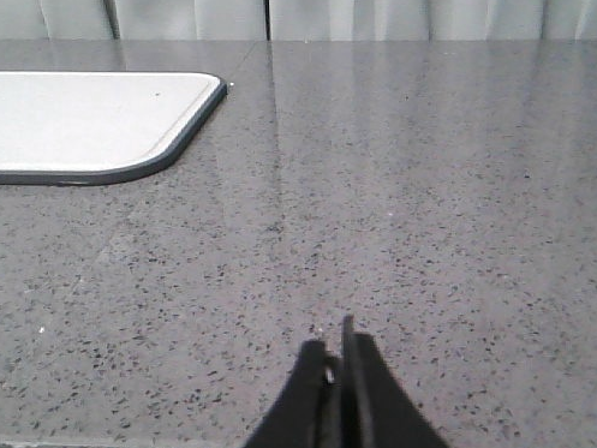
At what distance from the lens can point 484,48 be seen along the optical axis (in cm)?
68.0

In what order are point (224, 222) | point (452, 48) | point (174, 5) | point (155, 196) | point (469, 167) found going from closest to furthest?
point (224, 222) → point (155, 196) → point (469, 167) → point (452, 48) → point (174, 5)

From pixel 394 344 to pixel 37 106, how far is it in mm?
396

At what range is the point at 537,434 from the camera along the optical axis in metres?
0.19

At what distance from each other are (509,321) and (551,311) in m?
0.02

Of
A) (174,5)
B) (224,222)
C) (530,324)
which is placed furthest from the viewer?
(174,5)

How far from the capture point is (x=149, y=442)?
198mm

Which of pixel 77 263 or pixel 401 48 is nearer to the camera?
pixel 77 263

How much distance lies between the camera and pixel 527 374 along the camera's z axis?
21.6cm

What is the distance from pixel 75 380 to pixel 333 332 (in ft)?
0.33

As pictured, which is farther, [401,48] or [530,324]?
[401,48]

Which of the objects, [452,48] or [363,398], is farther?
[452,48]

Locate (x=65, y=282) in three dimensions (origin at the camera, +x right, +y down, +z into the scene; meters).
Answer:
(-0.107, 0.027, 0.281)

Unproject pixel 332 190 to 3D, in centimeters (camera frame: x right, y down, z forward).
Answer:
(2.1, -2.0, 35.9)

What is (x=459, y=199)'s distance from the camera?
0.34 meters

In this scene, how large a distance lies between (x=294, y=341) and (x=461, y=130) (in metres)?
0.27

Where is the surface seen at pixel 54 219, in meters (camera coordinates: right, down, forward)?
(-0.135, -0.003, 0.337)

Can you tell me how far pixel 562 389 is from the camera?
209 mm

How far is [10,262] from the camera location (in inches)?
11.78

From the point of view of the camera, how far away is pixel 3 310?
264mm

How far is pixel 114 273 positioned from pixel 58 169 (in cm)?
12.7

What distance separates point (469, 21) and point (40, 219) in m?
0.56

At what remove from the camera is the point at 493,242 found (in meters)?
0.30
